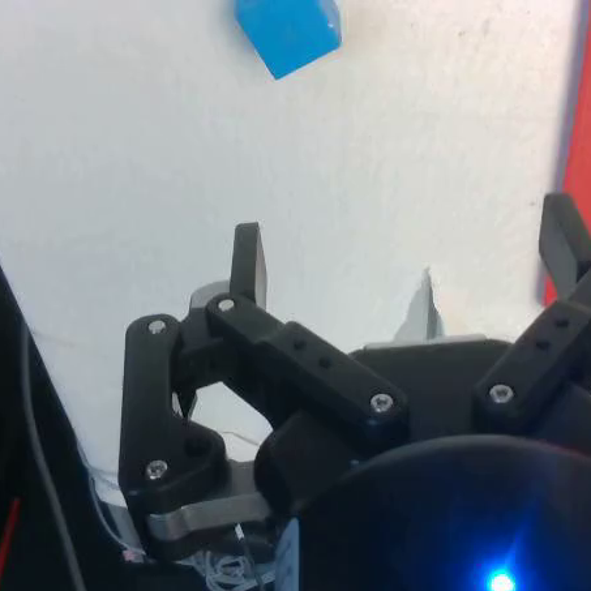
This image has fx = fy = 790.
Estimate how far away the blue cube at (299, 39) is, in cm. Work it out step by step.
Actual size ~ 5.7 cm
Edges: (248, 39), (341, 39)
Apparent size = 341 - 248 = 93 px
Distance from the camera = focal length * actual size / apparent size = 790 * 5.7 / 93 = 48.4 cm
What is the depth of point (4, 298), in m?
1.824
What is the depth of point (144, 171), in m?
0.627
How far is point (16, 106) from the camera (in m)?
0.589
